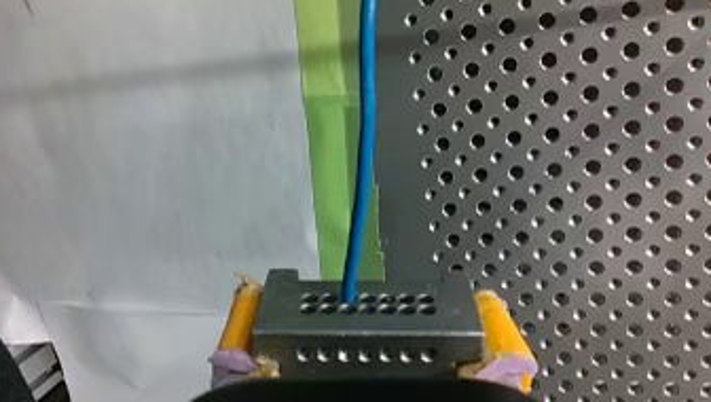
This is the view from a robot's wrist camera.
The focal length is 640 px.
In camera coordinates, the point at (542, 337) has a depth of 0.391 meters.
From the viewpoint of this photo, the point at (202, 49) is 0.398 meters away.
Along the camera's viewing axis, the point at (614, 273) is 0.366 meters out.
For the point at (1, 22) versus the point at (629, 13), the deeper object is the point at (1, 22).
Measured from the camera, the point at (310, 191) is 0.405 meters away.
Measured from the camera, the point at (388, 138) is 0.377 meters away.
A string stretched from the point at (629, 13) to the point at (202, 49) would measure 0.244 meters.
